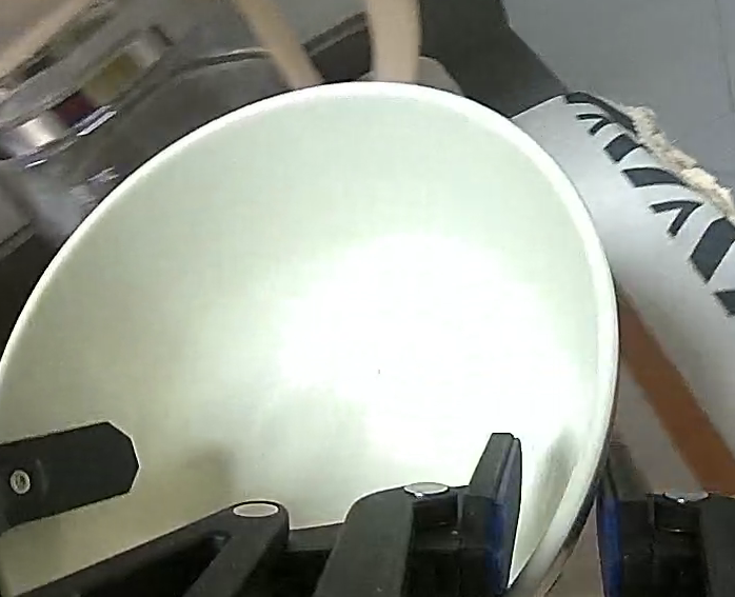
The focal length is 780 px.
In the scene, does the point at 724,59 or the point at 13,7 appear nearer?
the point at 13,7

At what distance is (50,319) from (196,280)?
0.039m

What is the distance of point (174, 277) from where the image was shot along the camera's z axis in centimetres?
19.6

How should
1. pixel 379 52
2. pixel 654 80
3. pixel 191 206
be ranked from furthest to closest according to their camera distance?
pixel 654 80 → pixel 379 52 → pixel 191 206

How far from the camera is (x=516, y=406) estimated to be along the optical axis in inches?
6.57

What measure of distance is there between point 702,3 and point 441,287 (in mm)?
463

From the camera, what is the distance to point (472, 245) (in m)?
0.174

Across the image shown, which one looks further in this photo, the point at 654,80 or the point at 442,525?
the point at 654,80

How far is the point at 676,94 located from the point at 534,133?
251 millimetres

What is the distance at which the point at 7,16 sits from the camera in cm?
29.0

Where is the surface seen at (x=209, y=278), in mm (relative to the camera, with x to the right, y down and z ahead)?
(-41, -5, 198)

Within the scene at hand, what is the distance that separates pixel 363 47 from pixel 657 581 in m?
0.412

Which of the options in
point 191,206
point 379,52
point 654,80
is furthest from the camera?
point 654,80

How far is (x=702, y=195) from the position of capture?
0.331 m

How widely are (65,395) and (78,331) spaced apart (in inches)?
0.63

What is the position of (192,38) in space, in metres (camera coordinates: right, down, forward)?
(-0.071, -0.098, 0.287)

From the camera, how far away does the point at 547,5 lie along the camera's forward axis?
0.496 metres

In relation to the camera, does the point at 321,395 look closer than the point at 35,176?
Yes

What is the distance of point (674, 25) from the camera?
1.737 feet

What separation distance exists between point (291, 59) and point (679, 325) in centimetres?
19.8

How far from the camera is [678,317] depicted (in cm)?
29.6

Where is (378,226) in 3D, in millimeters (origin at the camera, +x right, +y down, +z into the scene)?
(3, -17, 188)

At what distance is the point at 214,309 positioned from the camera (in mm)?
201
